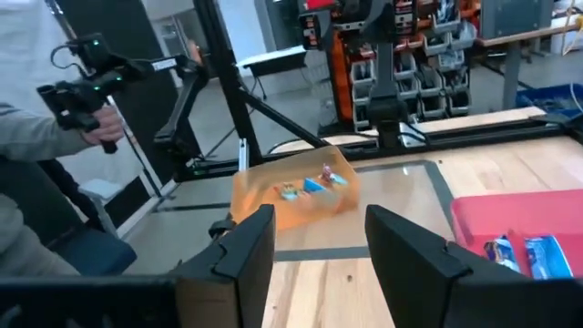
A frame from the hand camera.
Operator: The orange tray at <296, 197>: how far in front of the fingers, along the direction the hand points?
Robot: around 15.5 inches
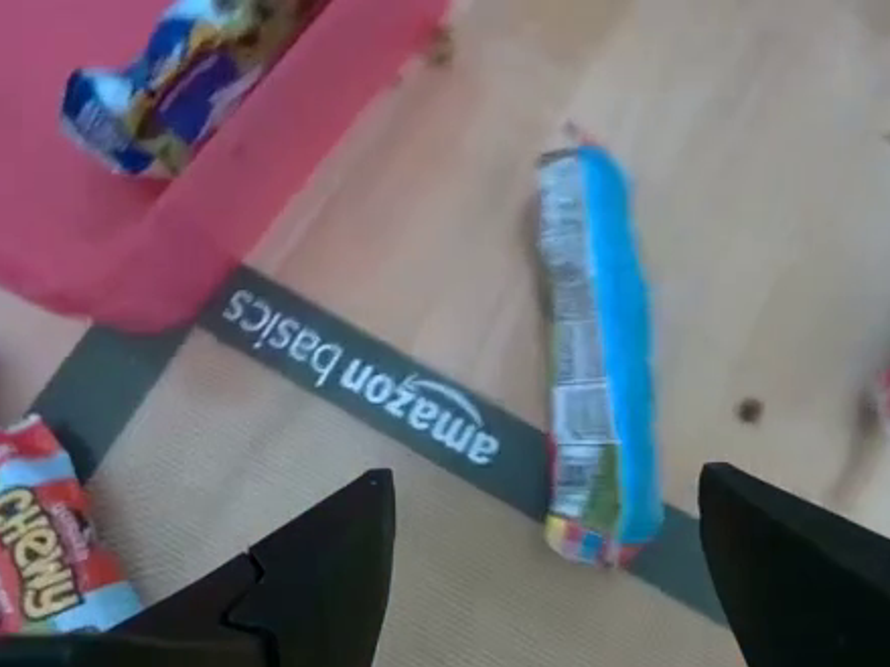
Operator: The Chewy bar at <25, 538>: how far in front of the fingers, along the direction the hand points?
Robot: around 1.5 inches
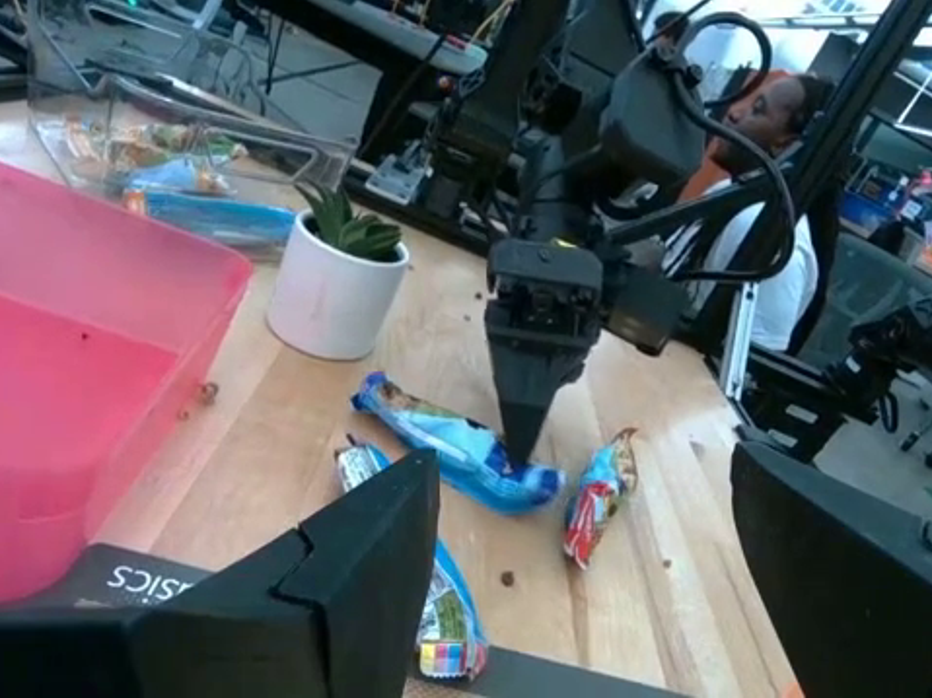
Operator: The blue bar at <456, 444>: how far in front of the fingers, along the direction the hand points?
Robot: around 8.7 inches
